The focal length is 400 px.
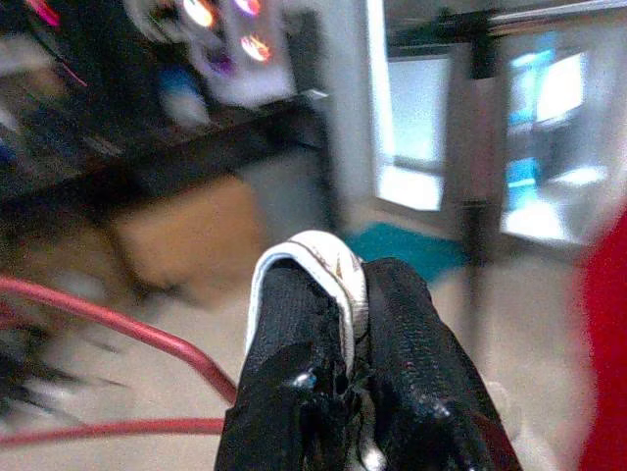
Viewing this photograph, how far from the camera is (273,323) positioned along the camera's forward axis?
0.225 feet

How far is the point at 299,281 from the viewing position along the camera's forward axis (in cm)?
7.5

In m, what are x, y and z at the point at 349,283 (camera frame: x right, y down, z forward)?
(0.007, 0.010, 0.076)

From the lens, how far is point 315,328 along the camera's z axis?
2.59 inches

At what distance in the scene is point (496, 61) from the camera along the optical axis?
36.3 cm

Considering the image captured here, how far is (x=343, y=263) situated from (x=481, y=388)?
1.25 inches

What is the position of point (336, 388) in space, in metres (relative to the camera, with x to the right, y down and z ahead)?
(0.004, 0.025, 0.063)

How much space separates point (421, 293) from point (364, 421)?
0.083 feet

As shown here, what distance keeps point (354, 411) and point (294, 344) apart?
1.7cm

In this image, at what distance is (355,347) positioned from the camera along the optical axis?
0.234ft

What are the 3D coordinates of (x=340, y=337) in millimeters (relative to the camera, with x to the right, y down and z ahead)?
(5, 18, 69)

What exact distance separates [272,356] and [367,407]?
0.020 meters

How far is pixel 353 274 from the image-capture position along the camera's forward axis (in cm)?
7.7

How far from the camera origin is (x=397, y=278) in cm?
7.9

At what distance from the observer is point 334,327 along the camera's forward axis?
0.068 m

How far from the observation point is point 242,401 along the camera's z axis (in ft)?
0.201
